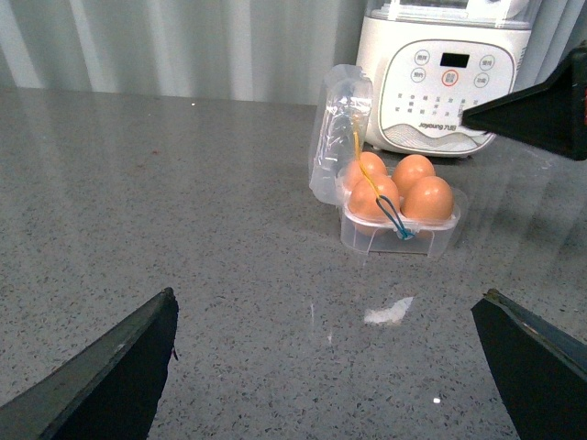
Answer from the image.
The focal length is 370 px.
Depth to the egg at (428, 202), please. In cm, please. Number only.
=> 30.0
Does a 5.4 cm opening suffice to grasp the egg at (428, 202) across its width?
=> Yes
